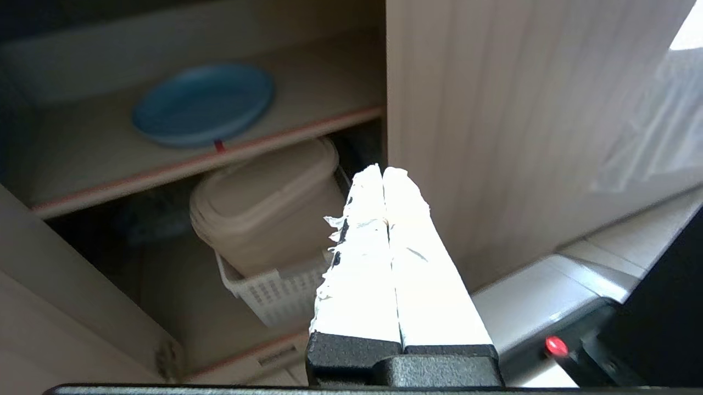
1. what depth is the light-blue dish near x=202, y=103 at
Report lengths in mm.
Its depth is about 530mm.
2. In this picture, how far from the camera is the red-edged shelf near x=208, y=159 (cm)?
About 44.9cm.
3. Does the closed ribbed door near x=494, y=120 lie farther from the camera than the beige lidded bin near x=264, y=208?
No.
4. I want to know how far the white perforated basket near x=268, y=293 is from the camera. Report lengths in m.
It's about 0.613m away.
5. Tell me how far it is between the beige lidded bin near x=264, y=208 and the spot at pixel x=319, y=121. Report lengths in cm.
That's roughly 14.9cm.
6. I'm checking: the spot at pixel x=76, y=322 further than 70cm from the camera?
No.
